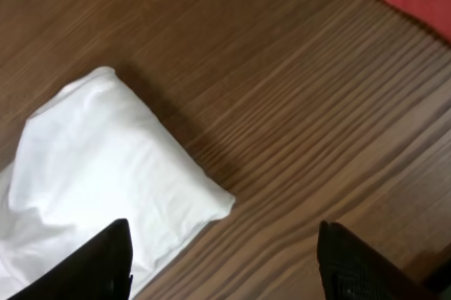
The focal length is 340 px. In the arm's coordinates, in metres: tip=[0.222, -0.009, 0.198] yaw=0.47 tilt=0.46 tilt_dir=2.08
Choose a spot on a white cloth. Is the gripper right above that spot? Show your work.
White cloth: at (102, 169)
Going straight down, the gripper lands at: (238, 157)
Gap right in the image ≈ -0.110 m
Gap up in the image ≈ -0.007 m
Image right, in the arm's axes = (cos(yaw), sin(yaw)) = (cos(0.47), sin(0.47)) = (0.892, 0.453)
Image up, in the arm's axes = (-sin(yaw), cos(yaw)) = (-0.453, 0.892)
Move = gap right × image right + gap up × image up = -0.110 × (0.892, 0.453) + (-0.007) × (-0.453, 0.892) = (-0.095, -0.056) m
Target = tip + move = (0.222, -0.009) + (-0.095, -0.056) = (0.127, -0.065) m
Distance to move = √((-0.095)² + (-0.056)²) = 0.110 m
Lined up (within 0.02 m)? 0.110 ≥ 0.02, so no
